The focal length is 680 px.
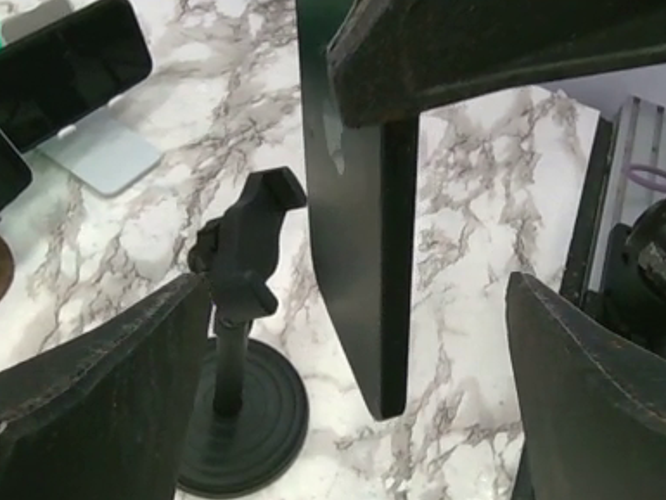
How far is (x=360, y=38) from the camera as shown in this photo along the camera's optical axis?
0.337 ft

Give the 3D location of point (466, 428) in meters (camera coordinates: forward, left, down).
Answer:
(0.506, -0.099, 0.132)

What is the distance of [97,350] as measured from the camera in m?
0.104

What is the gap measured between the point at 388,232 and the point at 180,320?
0.044m

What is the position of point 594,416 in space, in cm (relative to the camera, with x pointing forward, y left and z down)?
(8.4, -3.3, 2.1)

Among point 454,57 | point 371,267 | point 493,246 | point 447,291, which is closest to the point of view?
point 454,57

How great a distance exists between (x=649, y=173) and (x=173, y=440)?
0.689m

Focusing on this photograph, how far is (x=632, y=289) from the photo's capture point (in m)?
0.543

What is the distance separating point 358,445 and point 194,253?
9.09 inches

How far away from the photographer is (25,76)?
51.3 centimetres

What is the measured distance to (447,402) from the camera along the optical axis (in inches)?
20.34

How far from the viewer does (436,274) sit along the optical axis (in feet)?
1.919

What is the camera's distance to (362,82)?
10.7cm

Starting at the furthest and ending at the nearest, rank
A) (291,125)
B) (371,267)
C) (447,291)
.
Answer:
(291,125) → (447,291) → (371,267)

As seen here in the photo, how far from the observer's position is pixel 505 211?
640mm

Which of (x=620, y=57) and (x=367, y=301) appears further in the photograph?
(x=367, y=301)

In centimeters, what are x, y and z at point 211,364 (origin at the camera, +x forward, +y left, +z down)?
(48.9, 8.4, 7.9)

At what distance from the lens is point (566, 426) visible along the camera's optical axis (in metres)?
0.097

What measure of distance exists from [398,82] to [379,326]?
67 mm

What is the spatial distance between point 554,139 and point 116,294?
0.468 m

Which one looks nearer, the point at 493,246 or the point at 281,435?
the point at 281,435

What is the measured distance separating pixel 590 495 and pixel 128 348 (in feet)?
0.225

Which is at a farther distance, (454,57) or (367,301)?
(367,301)
